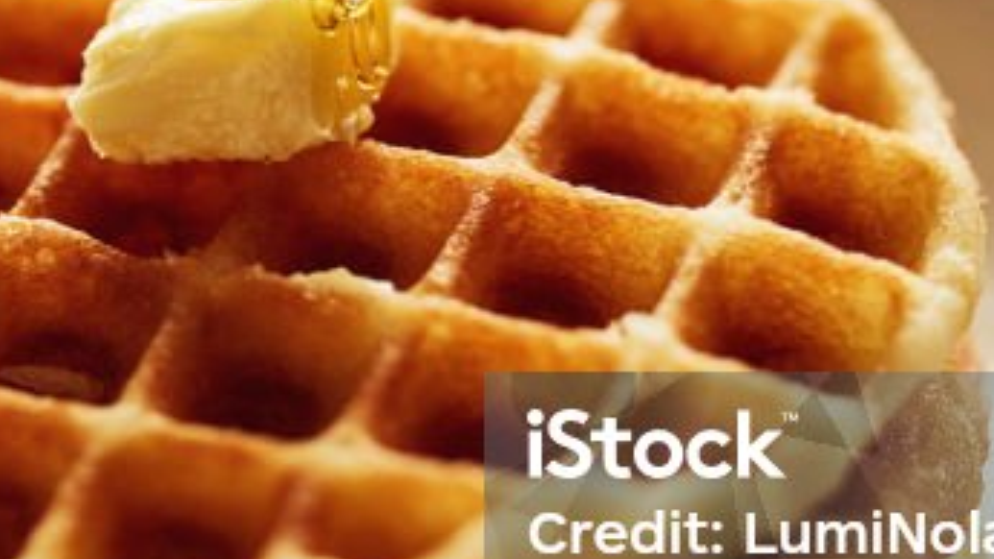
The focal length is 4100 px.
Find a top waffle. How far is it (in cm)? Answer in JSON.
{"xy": [254, 306], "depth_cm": 32.2}
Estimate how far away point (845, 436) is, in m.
0.311
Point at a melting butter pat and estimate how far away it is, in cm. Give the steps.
Pixel: (214, 76)
Opposite edges: (84, 73), (367, 99)
Apparent size = √((367 - 84)² + (99 - 73)²) = 284 px
True size ≈ 2.3 cm
Depth = focal length × true size / apparent size = 4100 × 2.3 / 284 = 33.2 cm
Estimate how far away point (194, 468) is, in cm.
31.0
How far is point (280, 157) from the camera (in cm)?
33.2
